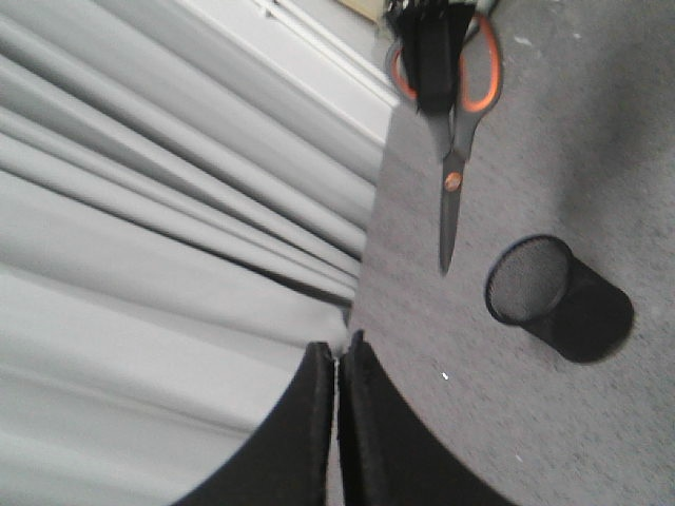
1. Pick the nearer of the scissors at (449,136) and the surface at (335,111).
the scissors at (449,136)
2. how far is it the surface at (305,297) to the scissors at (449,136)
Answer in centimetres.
50.8 cm
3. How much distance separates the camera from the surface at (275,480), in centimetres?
6.5 cm
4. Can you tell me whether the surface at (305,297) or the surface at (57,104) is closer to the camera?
the surface at (57,104)
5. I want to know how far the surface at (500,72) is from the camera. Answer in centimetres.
32.7 cm
